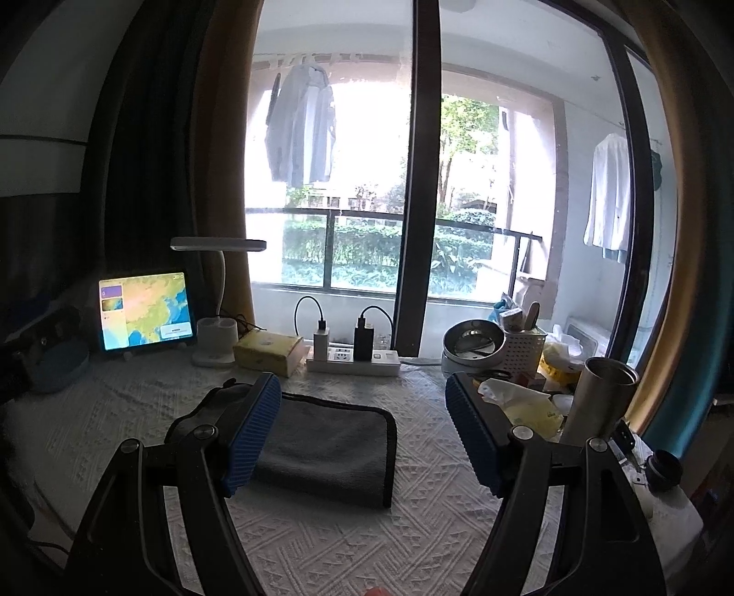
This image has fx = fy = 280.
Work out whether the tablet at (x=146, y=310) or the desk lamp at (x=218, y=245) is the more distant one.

The tablet.

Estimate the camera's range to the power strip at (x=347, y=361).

56.0 centimetres.

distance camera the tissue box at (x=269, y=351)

50.8 centimetres.

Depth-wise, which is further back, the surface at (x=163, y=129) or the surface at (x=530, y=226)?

The surface at (x=530, y=226).

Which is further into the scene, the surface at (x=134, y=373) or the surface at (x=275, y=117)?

The surface at (x=275, y=117).

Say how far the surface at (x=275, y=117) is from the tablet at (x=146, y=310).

58.6 centimetres.

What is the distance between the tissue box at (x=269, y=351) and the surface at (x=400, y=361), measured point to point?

28.3 centimetres.

